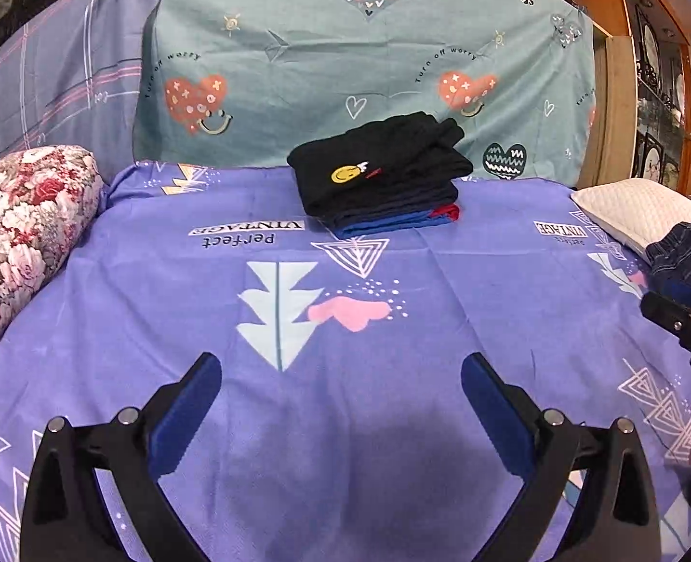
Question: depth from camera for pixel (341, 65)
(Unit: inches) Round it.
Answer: 19 in

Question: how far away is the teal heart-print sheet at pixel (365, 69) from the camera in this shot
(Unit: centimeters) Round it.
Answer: 50 cm

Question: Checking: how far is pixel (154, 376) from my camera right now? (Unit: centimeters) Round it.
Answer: 22 cm

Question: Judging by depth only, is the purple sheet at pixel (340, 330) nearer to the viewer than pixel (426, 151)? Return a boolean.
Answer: true

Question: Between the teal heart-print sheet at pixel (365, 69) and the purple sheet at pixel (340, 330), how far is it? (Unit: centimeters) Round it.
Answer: 53 cm

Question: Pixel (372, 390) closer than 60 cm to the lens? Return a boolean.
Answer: true

